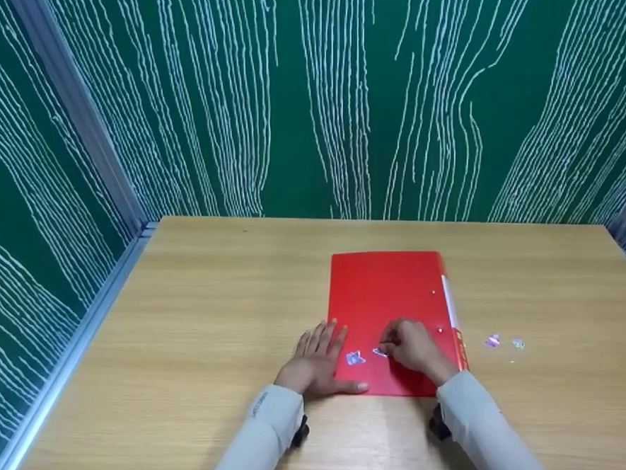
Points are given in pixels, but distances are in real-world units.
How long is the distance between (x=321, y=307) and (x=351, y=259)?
0.139 m

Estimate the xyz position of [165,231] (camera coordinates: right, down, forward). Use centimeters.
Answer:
(-35.1, -0.9, 91.7)

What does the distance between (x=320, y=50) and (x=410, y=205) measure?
1.341ft

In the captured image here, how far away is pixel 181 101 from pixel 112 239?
1.254 feet

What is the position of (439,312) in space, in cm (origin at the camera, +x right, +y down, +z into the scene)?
(24.2, 14.6, 69.3)

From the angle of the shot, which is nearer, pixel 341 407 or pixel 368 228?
pixel 341 407

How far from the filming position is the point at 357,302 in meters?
0.737

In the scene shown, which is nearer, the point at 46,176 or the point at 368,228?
the point at 46,176

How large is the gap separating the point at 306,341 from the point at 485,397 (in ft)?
1.026

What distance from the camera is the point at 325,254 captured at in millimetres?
843

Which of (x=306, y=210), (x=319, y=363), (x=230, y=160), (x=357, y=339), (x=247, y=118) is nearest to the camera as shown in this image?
(x=319, y=363)

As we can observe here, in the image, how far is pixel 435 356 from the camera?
55.2cm

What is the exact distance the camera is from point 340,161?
81.3 centimetres

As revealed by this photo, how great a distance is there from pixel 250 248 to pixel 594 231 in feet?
2.727

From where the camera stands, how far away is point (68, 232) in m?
0.766

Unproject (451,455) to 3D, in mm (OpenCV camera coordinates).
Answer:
(202, 321, 526)

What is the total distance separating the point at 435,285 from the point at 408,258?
0.090 m

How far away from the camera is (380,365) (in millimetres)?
639

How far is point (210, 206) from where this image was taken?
0.941m

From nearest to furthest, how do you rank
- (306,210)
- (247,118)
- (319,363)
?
1. (319,363)
2. (247,118)
3. (306,210)

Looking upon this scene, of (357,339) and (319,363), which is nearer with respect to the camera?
(319,363)

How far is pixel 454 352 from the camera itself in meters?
0.636

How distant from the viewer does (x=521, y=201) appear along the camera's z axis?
33.89 inches
